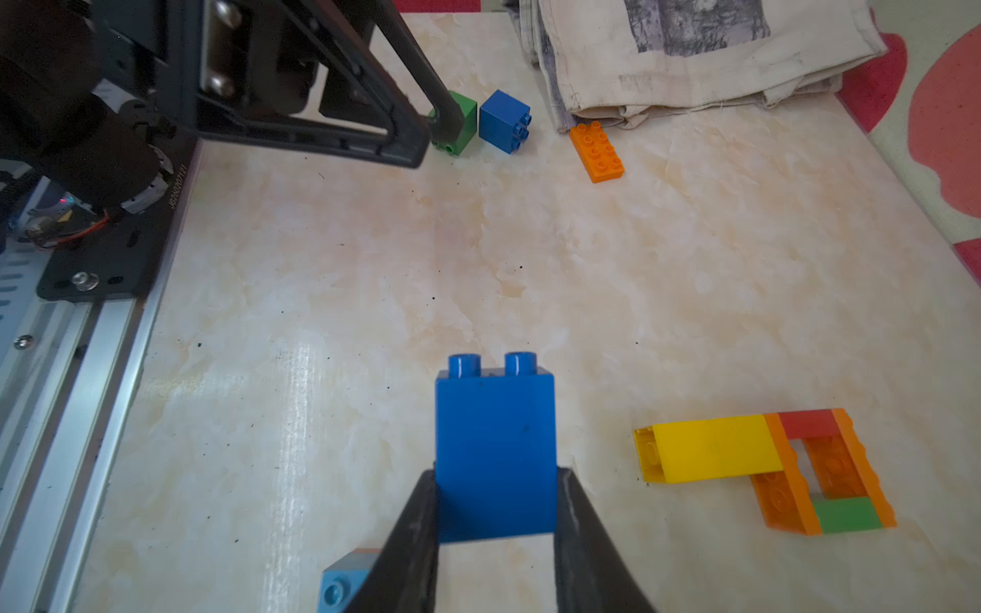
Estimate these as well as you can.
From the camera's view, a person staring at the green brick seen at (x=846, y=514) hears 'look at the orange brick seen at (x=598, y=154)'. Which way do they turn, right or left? Left.
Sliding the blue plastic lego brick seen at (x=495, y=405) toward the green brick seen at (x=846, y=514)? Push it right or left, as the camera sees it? Right.
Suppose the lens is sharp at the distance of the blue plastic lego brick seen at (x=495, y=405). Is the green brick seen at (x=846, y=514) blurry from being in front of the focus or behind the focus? Behind the focus.
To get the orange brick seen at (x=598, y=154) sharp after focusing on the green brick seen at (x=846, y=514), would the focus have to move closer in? No.
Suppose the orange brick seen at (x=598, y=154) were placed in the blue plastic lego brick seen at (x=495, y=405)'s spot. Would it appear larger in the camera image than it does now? Yes.
